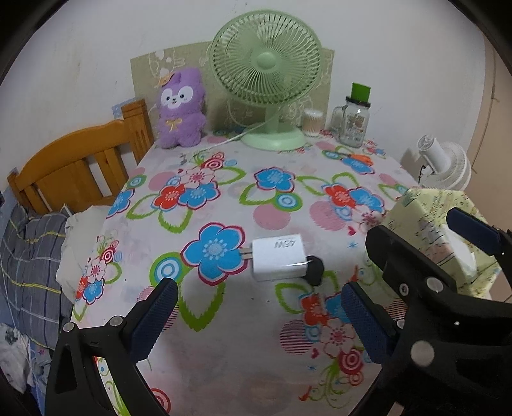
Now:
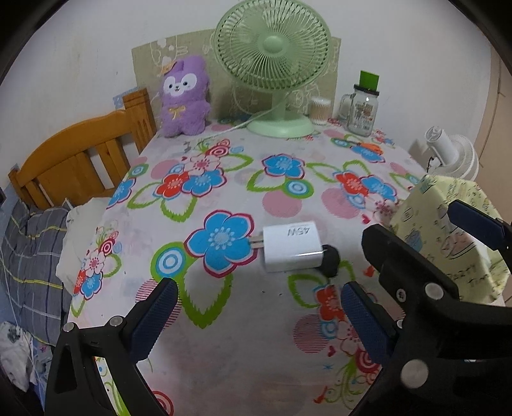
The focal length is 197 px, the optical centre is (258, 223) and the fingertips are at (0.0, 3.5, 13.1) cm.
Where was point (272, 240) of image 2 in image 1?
[261, 251]
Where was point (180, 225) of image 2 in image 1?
[176, 236]
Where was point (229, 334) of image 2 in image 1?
[221, 337]
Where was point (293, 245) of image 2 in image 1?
[280, 256]
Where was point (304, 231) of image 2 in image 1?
[290, 244]
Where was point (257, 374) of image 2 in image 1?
[247, 373]
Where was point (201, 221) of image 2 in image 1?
[196, 232]
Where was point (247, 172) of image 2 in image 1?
[239, 185]
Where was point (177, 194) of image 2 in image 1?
[174, 206]
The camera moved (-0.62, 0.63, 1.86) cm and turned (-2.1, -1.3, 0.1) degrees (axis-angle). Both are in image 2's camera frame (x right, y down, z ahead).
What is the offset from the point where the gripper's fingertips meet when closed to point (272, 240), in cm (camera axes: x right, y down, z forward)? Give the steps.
Same point in image 1: (261, 251)
Lens distortion: small
Corrected for the turn = (261, 251) rotated by (2.1, 1.3, -0.1) degrees = (265, 244)
Parallax in x = 265 − 272 = -7 px, too small to triangulate
Depth ≈ 19.1 cm
Right of the camera = (x − centre x) × depth ÷ focal length = (272 − 258) × 19.1 ÷ 197 = 1.4 cm
Down from the camera = (y − centre y) × depth ÷ focal length = (240 − 223) × 19.1 ÷ 197 = 1.6 cm
Offset = (right, down, depth) − fingertips = (1.4, 1.6, 19.1) − (0.0, 3.5, 13.1) = (1.4, -1.9, 6.0) cm
If I closed now, would that point be between the fingertips? no
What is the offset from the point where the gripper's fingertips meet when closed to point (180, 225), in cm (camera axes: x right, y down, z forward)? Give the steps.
Same point in image 1: (176, 236)
Lens distortion: small
Corrected for the turn = (176, 236) rotated by (2.1, 1.3, -0.1) degrees = (181, 229)
Parallax in y = 229 − 225 = 4 px, too small to triangulate
Depth ≈ 23.9 cm
Right of the camera ≈ -10.0 cm
Down from the camera ≈ 0.2 cm
Offset = (right, down, depth) − fingertips = (-10.0, 0.2, 23.9) − (0.0, 3.5, 13.1) = (-10.0, -3.3, 10.8) cm
If I closed now, would that point be between the fingertips? no
